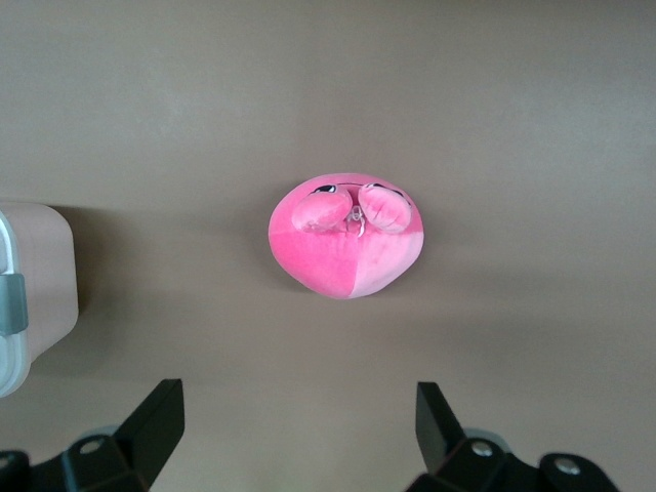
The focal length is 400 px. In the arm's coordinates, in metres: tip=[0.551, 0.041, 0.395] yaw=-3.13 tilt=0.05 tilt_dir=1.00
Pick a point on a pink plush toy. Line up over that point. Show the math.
Pink plush toy: pixel (344, 231)
Where the gripper would land: (324, 265)
Offset right in the image ~ 0.020 m
Offset up in the image ~ 0.038 m
Image right, in the arm's axes = (cos(yaw), sin(yaw)) = (cos(-3.13), sin(-3.13)) = (-1.000, -0.012)
Image up, in the arm's axes = (-sin(yaw), cos(yaw)) = (0.012, -1.000)
Move = offset right * image right + offset up * image up = 0.020 * (-1.000, -0.012) + 0.038 * (0.012, -1.000) = (-0.020, -0.038) m
Goal = tip + move = (0.551, 0.041) + (-0.020, -0.038) = (0.531, 0.003) m
Length of the move = sqrt((-0.020)**2 + (-0.038)**2) = 0.043 m
Lined up before the move (within 0.02 m)? 0.043 >= 0.02, so no
